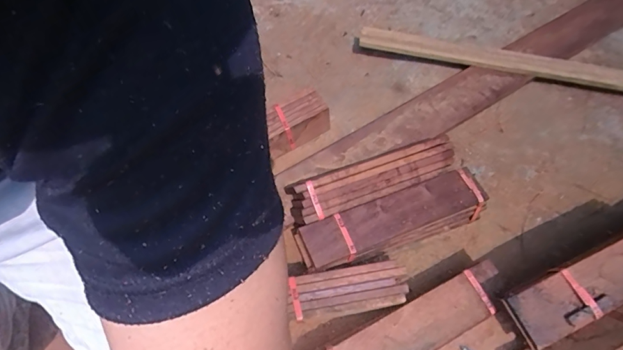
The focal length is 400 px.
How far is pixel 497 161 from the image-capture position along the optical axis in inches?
31.52

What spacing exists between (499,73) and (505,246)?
394 millimetres

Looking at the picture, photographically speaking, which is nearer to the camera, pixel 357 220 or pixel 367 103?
pixel 357 220

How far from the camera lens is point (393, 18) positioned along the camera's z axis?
0.924 meters

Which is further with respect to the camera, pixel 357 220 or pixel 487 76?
pixel 487 76

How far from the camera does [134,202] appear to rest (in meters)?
0.150

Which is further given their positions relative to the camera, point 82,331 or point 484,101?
point 484,101

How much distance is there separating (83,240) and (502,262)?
0.653m

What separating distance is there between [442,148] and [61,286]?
566mm

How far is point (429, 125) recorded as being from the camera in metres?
0.763

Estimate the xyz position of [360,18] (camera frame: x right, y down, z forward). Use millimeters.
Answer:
(113, -361, 916)

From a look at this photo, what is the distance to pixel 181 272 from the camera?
0.165 meters

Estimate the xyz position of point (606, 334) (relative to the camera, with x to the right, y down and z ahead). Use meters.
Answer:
(0.376, 0.203, 0.506)

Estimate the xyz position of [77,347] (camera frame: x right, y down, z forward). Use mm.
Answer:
(-211, 156, 359)

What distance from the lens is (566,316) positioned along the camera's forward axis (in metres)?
0.502

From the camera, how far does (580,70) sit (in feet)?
3.091

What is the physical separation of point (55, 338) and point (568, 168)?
94.2 centimetres

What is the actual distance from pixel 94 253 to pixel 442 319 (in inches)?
19.55

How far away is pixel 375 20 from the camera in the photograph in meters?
0.924

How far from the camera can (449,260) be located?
2.110 ft

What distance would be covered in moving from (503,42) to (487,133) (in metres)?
0.289

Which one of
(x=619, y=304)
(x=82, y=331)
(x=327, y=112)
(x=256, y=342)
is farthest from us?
(x=327, y=112)

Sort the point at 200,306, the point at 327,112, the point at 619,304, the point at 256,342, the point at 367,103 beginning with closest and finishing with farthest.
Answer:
the point at 200,306 < the point at 256,342 < the point at 619,304 < the point at 327,112 < the point at 367,103
